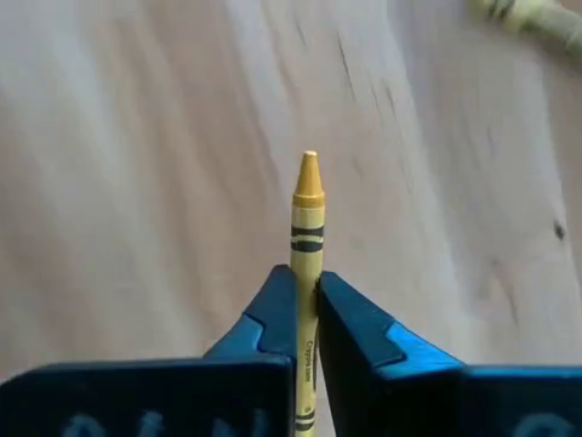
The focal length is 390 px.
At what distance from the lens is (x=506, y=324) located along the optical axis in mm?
166

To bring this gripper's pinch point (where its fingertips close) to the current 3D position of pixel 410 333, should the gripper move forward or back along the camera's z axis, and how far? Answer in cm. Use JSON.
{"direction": "back", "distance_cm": 3.8}

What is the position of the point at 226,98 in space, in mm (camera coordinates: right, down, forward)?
(-26, -48, 158)

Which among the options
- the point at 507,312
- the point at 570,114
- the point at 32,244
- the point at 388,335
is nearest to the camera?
the point at 388,335

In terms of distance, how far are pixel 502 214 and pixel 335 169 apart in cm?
6.7

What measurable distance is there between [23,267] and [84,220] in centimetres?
4.5

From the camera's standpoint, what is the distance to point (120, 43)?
0.519ft

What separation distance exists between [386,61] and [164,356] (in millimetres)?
166

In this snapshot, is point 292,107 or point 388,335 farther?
point 292,107

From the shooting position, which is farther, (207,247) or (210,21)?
(207,247)

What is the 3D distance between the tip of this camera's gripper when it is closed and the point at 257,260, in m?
0.068

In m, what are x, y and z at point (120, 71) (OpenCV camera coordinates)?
(-0.071, -0.061, 0.161)

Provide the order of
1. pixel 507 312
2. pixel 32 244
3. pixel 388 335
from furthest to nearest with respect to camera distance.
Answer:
pixel 32 244 → pixel 507 312 → pixel 388 335

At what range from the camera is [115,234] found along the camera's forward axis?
0.180m

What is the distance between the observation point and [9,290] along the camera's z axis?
195 millimetres

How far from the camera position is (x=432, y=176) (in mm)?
156

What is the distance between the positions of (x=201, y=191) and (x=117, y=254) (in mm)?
54

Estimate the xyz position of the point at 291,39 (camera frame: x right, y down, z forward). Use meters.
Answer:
(0.000, -0.068, 0.150)

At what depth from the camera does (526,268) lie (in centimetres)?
15.9

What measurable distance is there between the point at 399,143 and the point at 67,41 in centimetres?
14.3

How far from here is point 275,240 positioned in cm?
17.0

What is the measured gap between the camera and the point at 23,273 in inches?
7.55

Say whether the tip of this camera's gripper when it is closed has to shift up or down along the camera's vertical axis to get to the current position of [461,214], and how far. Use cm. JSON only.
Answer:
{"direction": "up", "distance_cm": 2.0}

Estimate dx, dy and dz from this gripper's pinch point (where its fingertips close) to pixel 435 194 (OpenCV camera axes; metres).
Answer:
(0.050, -0.028, 0.048)

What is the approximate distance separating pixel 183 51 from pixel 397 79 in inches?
3.31

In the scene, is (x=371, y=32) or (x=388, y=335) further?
(x=371, y=32)

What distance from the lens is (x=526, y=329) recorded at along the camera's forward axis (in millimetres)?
165
